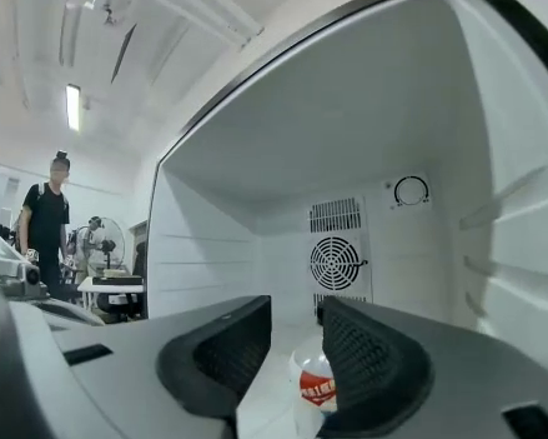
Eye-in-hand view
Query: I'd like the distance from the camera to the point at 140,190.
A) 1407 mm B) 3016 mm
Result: B
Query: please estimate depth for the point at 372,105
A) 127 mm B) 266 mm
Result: A
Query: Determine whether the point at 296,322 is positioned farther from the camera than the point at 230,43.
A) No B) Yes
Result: A
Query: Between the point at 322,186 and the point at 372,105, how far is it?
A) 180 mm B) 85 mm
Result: A
